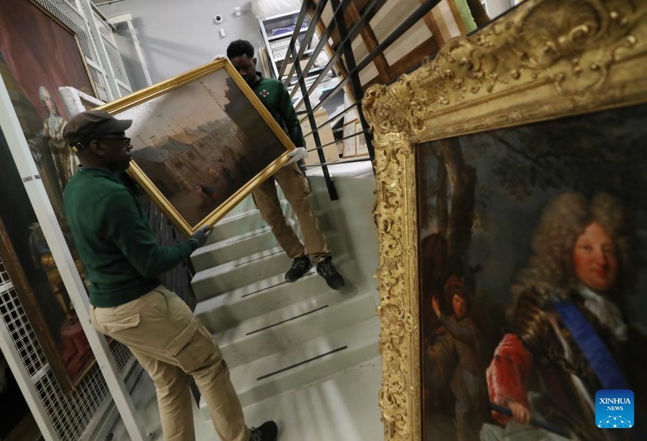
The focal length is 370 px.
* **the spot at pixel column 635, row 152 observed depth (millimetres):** 714
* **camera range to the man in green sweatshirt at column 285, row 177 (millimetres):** 2264
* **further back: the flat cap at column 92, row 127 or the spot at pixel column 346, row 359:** spot at pixel column 346, row 359
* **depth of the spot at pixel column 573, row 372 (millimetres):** 823
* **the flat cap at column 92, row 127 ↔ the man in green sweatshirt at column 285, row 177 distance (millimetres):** 1075
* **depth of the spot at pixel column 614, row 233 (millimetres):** 750
